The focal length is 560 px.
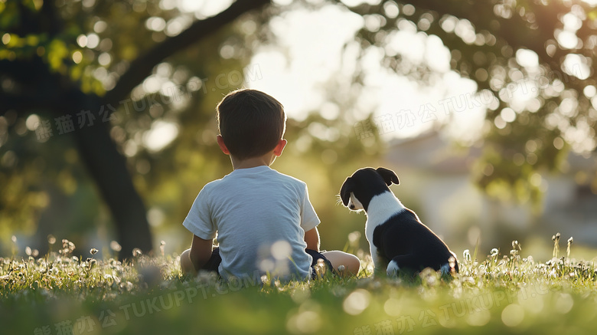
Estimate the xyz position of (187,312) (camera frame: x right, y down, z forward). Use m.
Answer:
(-0.51, 0.66, 2.54)

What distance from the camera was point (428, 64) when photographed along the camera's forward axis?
41.8ft

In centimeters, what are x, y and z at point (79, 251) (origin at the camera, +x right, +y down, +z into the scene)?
(-1838, 708, 4688)

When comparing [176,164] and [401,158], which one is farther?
[401,158]

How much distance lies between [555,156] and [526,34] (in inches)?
151

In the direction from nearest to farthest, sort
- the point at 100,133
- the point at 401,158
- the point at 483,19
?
1. the point at 483,19
2. the point at 100,133
3. the point at 401,158

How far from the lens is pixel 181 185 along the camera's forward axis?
28.2 m

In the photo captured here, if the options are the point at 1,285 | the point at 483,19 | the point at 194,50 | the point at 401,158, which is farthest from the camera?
the point at 401,158

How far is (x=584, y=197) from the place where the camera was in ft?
136

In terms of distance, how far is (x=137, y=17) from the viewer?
16469 millimetres

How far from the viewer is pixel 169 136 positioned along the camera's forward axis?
2050 centimetres

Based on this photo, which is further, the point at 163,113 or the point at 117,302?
the point at 163,113

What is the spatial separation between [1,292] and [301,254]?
2.35m

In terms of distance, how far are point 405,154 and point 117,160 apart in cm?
4334

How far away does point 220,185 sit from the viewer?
15.0 feet

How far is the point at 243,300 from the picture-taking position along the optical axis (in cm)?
306

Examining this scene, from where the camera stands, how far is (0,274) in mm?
5363

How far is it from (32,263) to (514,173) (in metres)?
11.6

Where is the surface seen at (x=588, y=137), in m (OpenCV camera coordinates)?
(6.43, -0.66, 12.34)

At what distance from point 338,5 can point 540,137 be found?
5.80 m

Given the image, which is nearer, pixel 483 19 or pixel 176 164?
pixel 483 19

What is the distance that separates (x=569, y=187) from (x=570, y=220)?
8.95 ft

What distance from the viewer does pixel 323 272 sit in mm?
4223
